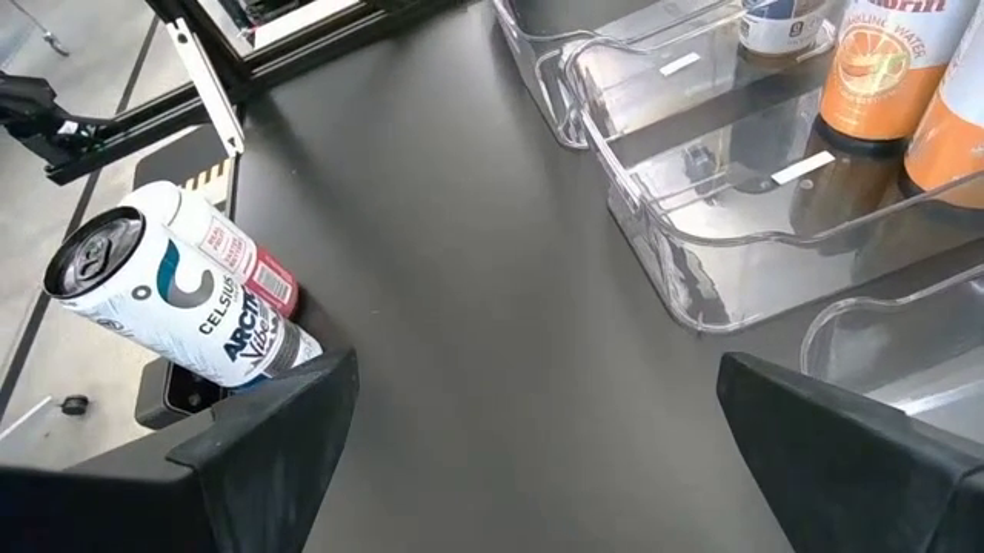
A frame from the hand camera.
<question>In a Ken Burns effect going from the orange can at (900, 33) to the white can at (172, 206), does the view drift left or right?</question>
<answer>left</answer>
<question>If y grows downward from the top of the photo, does the orange can at (900, 33) have a bigger y than the silver-and-white soda can at (128, 277)?</question>
<answer>no</answer>
<question>Listing them right to left as the camera sees them, which should I name first, the silver-and-white soda can at (128, 277) or the orange can at (900, 33)?</question>
<answer>the orange can</answer>
<question>In a top-to-bottom list of what's in the photo, would the orange can at (900, 33) be placed after the white can at (172, 206)?</question>
<answer>no</answer>
